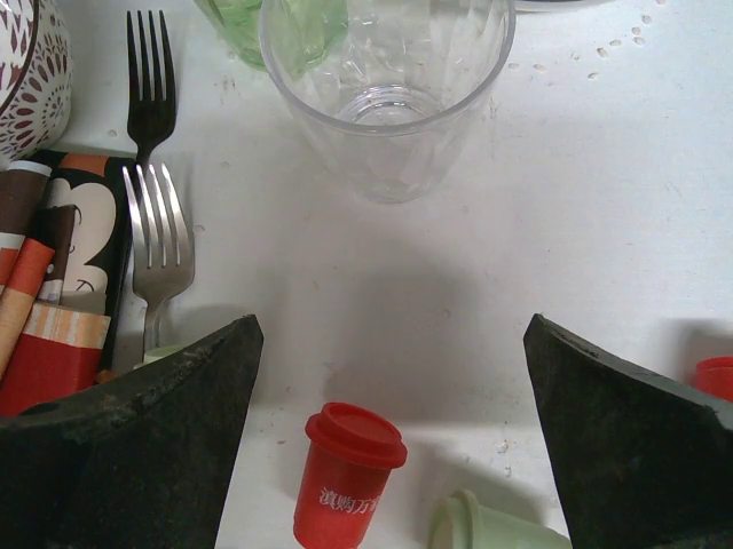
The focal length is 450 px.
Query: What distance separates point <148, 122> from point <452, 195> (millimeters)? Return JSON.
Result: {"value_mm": 148}
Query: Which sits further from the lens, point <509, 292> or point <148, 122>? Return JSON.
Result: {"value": "point <148, 122>"}
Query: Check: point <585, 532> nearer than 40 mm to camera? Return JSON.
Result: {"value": false}
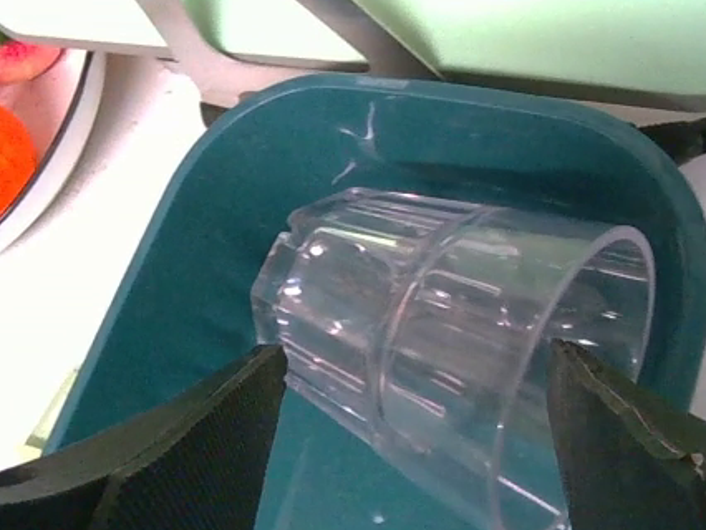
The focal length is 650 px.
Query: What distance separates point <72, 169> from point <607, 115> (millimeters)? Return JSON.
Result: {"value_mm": 269}
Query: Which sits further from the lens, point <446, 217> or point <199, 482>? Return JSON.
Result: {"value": "point <446, 217>"}
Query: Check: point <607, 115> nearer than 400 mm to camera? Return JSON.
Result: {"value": true}
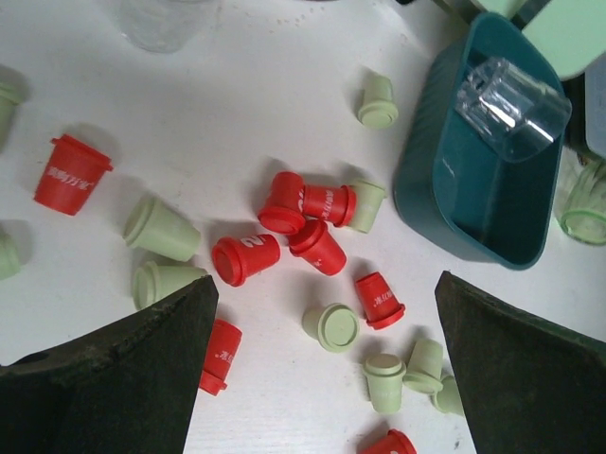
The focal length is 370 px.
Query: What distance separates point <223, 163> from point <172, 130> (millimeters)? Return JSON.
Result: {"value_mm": 44}
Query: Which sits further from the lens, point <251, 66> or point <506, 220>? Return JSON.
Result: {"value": "point <506, 220>"}
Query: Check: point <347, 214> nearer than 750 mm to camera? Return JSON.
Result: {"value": true}
